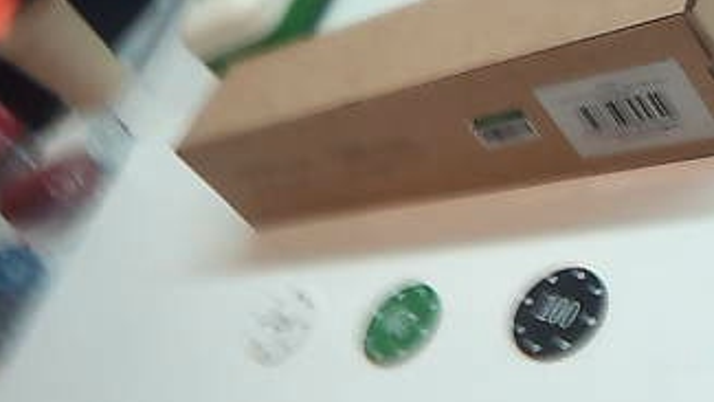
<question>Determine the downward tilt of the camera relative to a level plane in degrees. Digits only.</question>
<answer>30</answer>
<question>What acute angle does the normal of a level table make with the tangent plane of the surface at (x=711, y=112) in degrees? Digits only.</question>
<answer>2</answer>
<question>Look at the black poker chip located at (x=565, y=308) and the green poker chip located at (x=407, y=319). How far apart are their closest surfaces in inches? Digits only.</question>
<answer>1.6</answer>
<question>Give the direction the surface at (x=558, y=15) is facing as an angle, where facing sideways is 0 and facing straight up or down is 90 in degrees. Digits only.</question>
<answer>90</answer>
